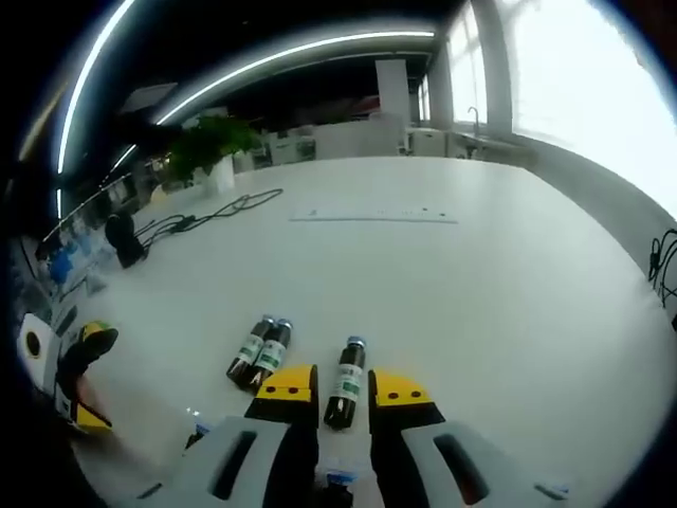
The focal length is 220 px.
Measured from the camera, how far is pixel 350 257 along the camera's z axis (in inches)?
10.82

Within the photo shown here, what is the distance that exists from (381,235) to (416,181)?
292 mm

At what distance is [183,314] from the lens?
0.698 feet

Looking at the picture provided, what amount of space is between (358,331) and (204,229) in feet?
1.45

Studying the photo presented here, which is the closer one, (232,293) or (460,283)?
(460,283)

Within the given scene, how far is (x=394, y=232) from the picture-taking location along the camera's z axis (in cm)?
31.8

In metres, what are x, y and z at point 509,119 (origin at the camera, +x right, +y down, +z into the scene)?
(1.298, -1.153, 1.199)

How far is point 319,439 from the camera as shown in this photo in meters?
0.11

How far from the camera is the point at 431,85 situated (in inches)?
128.21

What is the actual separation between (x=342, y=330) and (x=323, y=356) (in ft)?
0.10

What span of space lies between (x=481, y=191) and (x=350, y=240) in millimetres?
368

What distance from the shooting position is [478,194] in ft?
1.41

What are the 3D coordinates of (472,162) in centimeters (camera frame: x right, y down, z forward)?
(48.5, -38.9, 73.2)

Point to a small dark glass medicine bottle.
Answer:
[346, 383]

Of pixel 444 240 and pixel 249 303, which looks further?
pixel 444 240

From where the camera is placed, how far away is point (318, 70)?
10.423ft

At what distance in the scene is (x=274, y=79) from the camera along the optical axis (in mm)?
3214

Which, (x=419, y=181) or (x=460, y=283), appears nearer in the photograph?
(x=460, y=283)

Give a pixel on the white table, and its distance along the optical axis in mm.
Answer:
[444, 286], 215 mm
